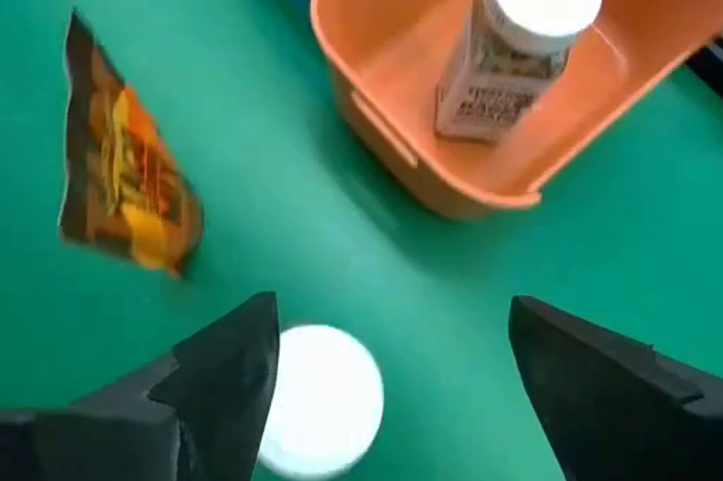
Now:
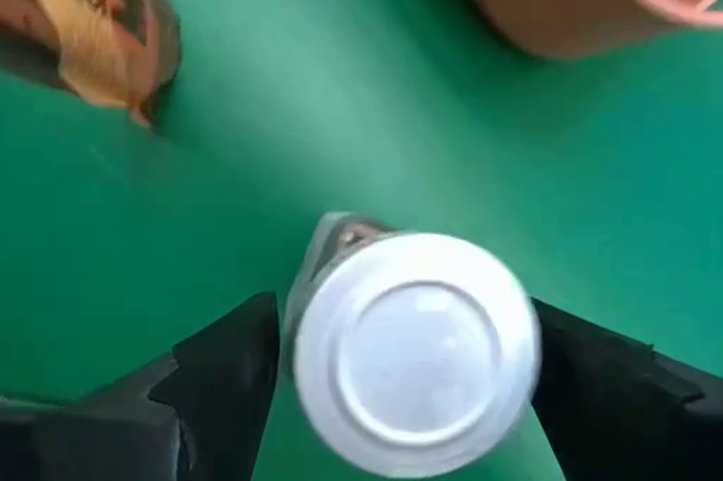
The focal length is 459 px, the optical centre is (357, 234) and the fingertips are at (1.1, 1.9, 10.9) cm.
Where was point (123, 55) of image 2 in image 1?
[166, 237]
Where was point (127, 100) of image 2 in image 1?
[166, 264]
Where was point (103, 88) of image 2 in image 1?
[153, 257]
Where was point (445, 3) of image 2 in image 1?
[383, 186]
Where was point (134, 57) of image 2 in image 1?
[173, 237]
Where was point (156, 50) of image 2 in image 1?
[186, 229]
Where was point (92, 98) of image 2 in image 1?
[145, 266]
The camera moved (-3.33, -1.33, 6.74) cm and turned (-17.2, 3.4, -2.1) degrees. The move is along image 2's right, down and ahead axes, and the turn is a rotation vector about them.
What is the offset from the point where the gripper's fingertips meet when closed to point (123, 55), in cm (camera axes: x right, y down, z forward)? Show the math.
In image 1: (166, 237)
Lens distortion: small
With the camera's turn undone = (166, 237) rotated by (17.2, -3.4, 2.1) degrees = (126, 85)
Parallax in y = 85 - 55 = 30 px
Pixels from centre = 85 - 234 = -149 px
Depth = (focal length * move down - pixels from centre * move ahead) / parallax = (459 * (-1.33) - (-149) * 6.74) / 30 = (-610.47 - (-1004.26)) / 30 = 393.79 / 30 = 13.1 cm
Right of the camera = (x - centre x) * depth / focal length = (123 - 357) * 13.1 / 459 = -6.7 cm
Down from the camera = (y - centre y) * depth / focal length = (55 - 234) * 13.1 / 459 = -5.1 cm
Offset = (right, down, depth) - fingertips = (-6.7, -5.1, 13.1) - (1.1, 1.9, 10.9) = (-7.8, -7.0, 2.2) cm
Would the fingertips close on that exact spot? no
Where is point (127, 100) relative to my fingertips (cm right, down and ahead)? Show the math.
In image 1: (166, 264)
Lens distortion: small, but there's too little parallax to triangulate reliably
Depth: about 14.3 cm
Right of the camera = (x - centre x) * depth / focal length = (127 - 357) * 14.3 / 459 = -7.2 cm
Down from the camera = (y - centre y) * depth / focal length = (100 - 234) * 14.3 / 459 = -4.2 cm
Offset = (right, down, depth) - fingertips = (-7.2, -4.2, 14.3) - (1.1, 1.9, 10.9) = (-8.3, -6.1, 3.4) cm
Would the fingertips close on that exact spot? no
